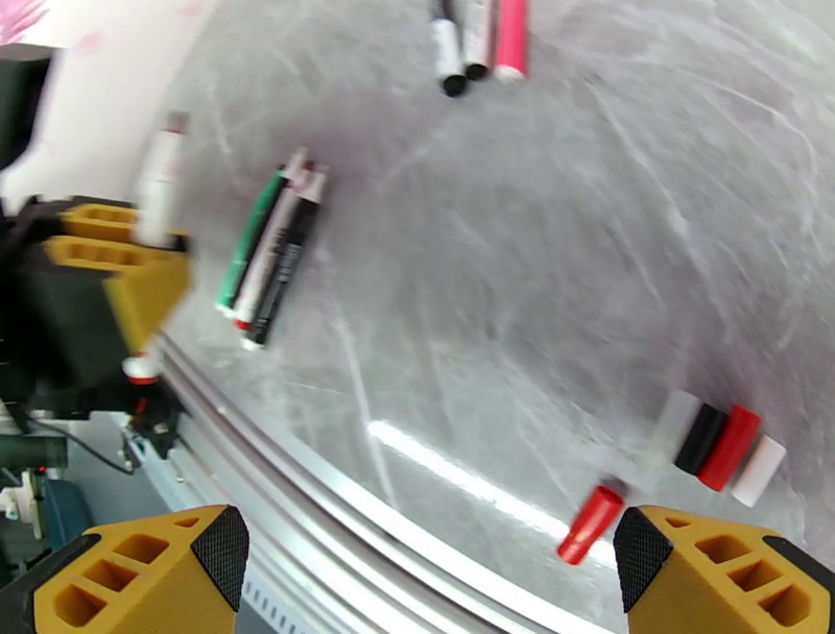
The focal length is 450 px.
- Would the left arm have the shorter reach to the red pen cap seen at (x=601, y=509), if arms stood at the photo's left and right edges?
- No
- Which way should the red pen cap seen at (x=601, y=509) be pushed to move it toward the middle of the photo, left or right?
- Left
